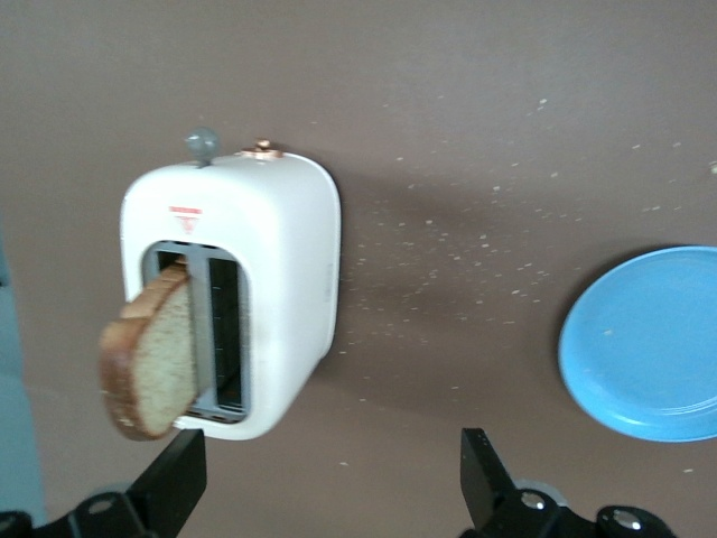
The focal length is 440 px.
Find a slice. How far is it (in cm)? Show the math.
Pixel: (148, 372)
Edges: (142, 293), (152, 438)
Size in pixels = sqrt((152 - 142)**2 + (438 - 293)**2) = 145 px
True size ~ 9.8 cm
Distance from the camera = focal length * true size / size in pixels = 440 * 9.8 / 145 = 29.7 cm
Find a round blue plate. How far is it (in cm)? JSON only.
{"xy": [639, 339], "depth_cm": 41.4}
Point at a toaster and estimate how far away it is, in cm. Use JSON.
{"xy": [250, 218], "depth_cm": 28.8}
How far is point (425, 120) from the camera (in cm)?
39.8
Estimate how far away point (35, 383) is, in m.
0.610
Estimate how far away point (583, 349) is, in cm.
42.5
